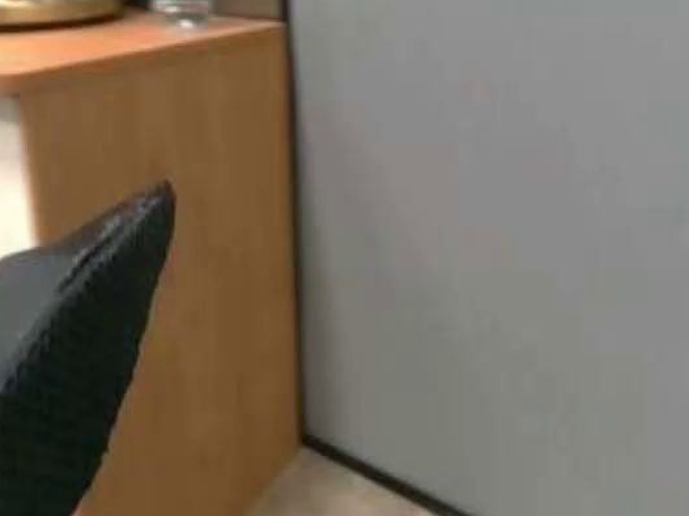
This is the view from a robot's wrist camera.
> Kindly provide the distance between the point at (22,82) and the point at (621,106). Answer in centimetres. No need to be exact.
~51 centimetres
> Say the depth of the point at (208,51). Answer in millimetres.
~663 millimetres
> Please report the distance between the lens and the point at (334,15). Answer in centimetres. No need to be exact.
~72 centimetres
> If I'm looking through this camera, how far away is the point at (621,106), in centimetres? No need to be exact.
~56 centimetres
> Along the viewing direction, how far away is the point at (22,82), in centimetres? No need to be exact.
~51 centimetres
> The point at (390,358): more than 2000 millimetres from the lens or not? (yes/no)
No
